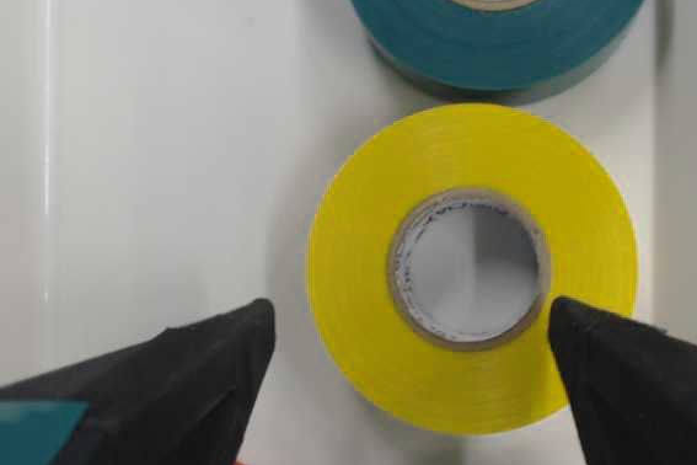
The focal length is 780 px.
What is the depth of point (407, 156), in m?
0.172
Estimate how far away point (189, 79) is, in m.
0.201
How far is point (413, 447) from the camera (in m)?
0.194
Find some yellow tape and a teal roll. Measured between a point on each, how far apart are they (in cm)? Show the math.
Yellow tape: at (500, 388), depth: about 17.0 cm
Teal roll: at (444, 41), depth: about 17.1 cm
Difference across the image: about 7.7 cm
Depth difference = 17.1 - 17.0 = 0.1 cm
Straight-line distance = sqrt(difference across the image^2 + depth difference^2) = sqrt(7.7^2 + 0.1^2) = 7.7 cm
